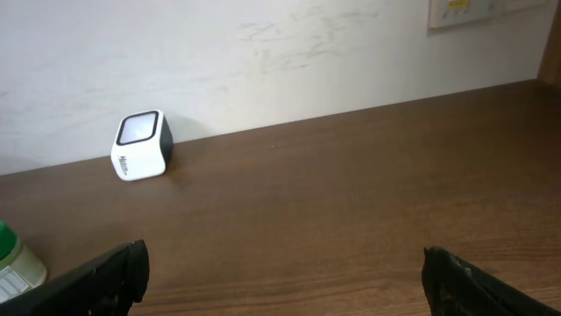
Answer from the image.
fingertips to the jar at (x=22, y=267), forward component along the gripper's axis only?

158 mm

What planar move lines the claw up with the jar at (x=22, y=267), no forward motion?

283 mm left; 168 mm down

